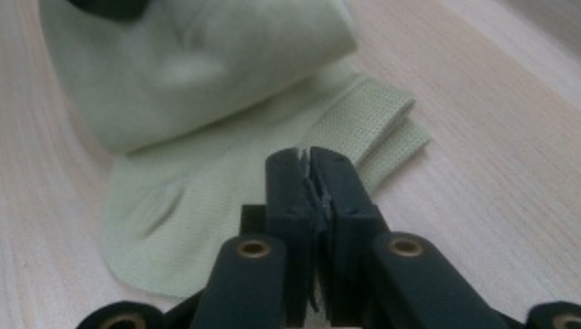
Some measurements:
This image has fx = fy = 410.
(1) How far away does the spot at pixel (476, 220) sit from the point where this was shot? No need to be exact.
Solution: 119 mm.
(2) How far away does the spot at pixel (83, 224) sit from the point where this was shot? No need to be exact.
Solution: 129 mm.
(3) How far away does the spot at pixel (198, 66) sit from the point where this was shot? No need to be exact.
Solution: 109 mm.
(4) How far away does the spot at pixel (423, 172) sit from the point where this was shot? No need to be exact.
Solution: 127 mm.
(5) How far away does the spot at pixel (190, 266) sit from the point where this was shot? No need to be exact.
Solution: 111 mm.
